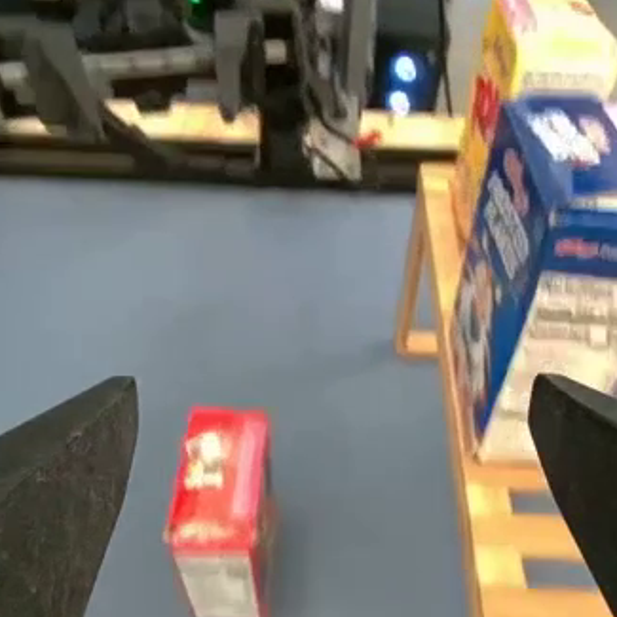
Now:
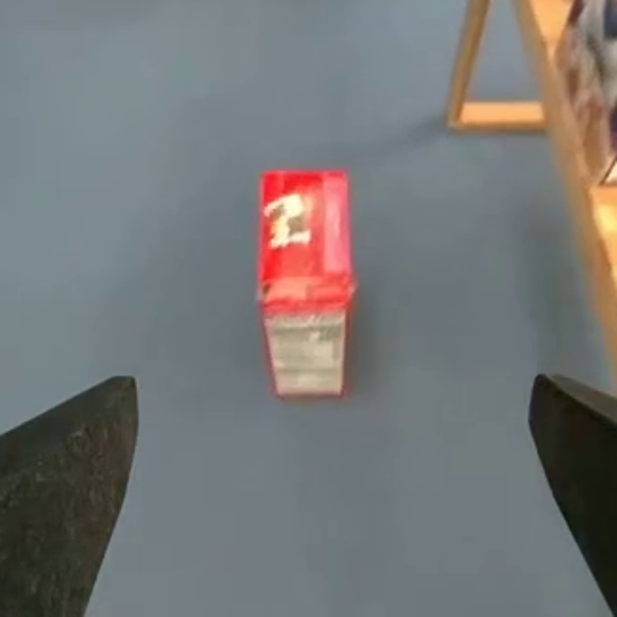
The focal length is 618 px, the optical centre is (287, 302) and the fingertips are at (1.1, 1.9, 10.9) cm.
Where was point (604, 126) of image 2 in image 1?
[471, 413]
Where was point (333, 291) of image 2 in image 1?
[238, 535]
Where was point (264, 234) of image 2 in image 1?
[181, 471]
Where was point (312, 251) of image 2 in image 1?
[222, 493]
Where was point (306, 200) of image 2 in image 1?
[224, 440]
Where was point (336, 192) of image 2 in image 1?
[254, 433]
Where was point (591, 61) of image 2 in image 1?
[464, 352]
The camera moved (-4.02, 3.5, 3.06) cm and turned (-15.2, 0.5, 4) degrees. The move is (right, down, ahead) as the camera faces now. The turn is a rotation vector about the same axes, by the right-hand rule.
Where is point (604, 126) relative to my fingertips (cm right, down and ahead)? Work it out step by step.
Match in image 1: (471, 413)
Lens distortion: small
Corrected for the turn = (471, 413) rotated by (15.2, -0.5, -4) degrees = (465, 235)
Shift in x = 465 - 604 = -139 px
Pixels from centre = 465 - 287 = 178 px
Depth = (focal length * move right - pixels from centre * move ahead) / shift = (618 * (-4.02) - 178 * 3.06) / (-139) = (-2484.36 - 544.68) / (-139) = -3029.04 / (-139) = 21.8 cm
Right of the camera: about 11.4 cm
Down from the camera: about -6.3 cm
From the fingertips = (right, down, depth) - fingertips = (11.4, -6.3, 21.8) - (1.1, 1.9, 10.9) = (10.3, -8.2, 10.9) cm
Would the fingertips close on that exact spot? no
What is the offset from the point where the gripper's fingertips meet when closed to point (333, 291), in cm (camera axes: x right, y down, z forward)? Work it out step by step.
Match in image 1: (238, 535)
Lens distortion: small
Corrected for the turn = (238, 535) rotated by (15.2, -0.5, -4) degrees = (246, 364)
Shift in x = 246 - 333 = -87 px
Pixels from centre = 246 - 287 = -41 px
Depth = (focal length * move right - pixels from centre * move ahead) / shift = (618 * (-4.02) - (-41) * 3.06) / (-87) = (-2484.36 - (-125.46)) / (-87) = -2358.9 / (-87) = 27.1 cm
Right of the camera = (x - centre x) * depth / focal length = (333 - 287) * 27.1 / 618 = 2.0 cm
Down from the camera = (y - centre y) * depth / focal length = (291 - 302) * 27.1 / 618 = -0.5 cm
From the fingertips = (right, down, depth) - fingertips = (2.0, -0.5, 27.1) - (1.1, 1.9, 10.9) = (0.9, -2.4, 16.2) cm
Would the fingertips close on that exact spot? no
